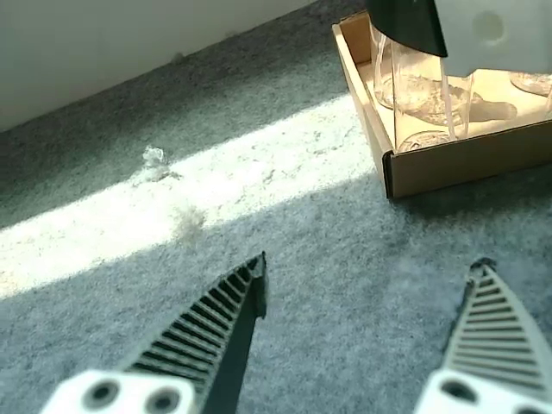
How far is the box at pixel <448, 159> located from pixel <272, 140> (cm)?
13.8
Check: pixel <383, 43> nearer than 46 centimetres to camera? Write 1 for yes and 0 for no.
1
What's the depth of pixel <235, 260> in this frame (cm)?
24.8
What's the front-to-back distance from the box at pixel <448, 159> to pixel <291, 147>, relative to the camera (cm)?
8.2
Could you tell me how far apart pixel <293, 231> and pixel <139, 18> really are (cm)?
29.3
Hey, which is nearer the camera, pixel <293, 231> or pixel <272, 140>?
pixel <293, 231>
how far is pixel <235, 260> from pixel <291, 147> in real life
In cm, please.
10.1
